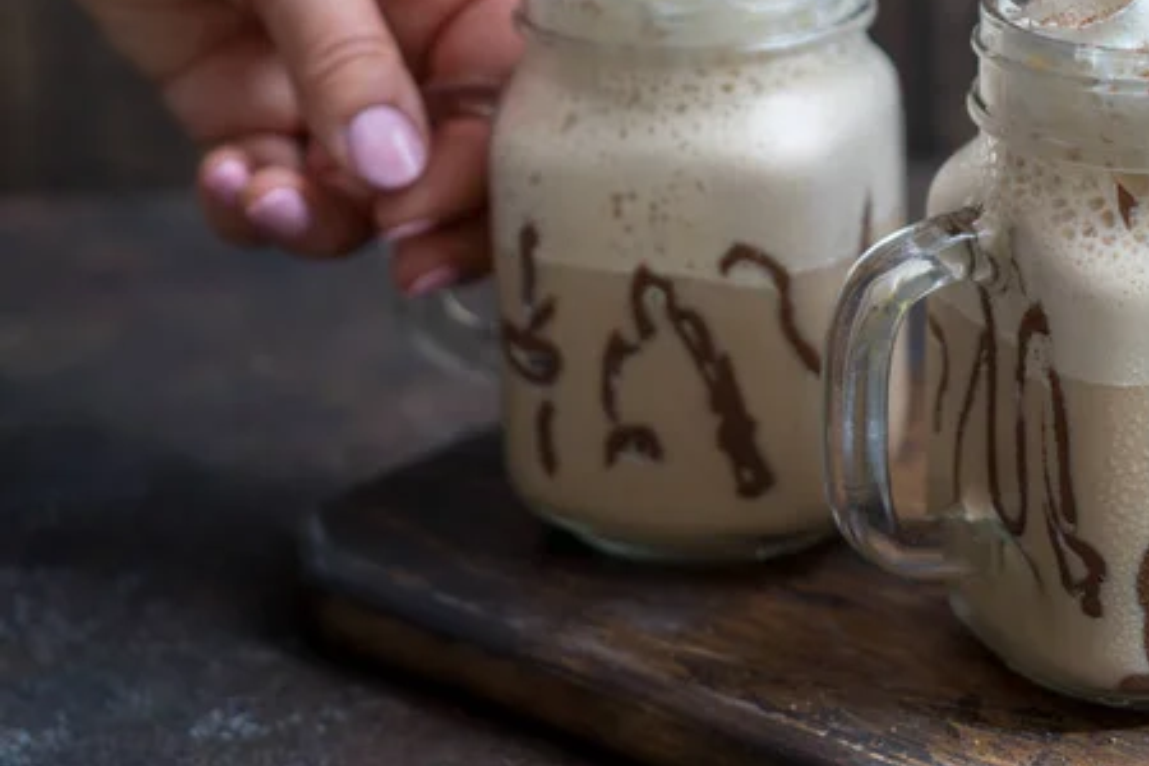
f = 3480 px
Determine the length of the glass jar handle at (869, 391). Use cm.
About 6 cm, I think.
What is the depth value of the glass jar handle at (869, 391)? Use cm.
The glass jar handle at (869, 391) sits about 67 cm away.
